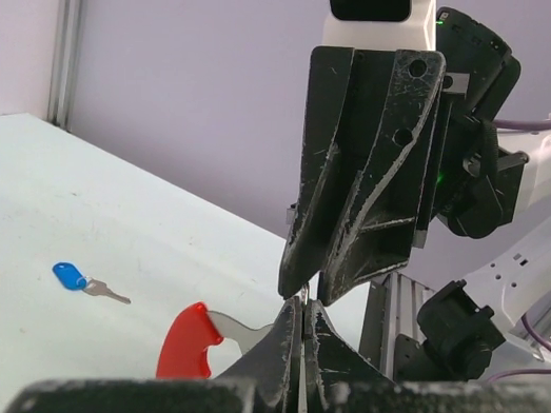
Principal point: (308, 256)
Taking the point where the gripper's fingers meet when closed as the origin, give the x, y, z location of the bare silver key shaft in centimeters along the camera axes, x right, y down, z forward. (-23.6, 1.9, 30.8)
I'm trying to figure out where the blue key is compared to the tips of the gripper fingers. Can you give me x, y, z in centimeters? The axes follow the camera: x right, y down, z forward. (-26.0, 0.7, 30.3)
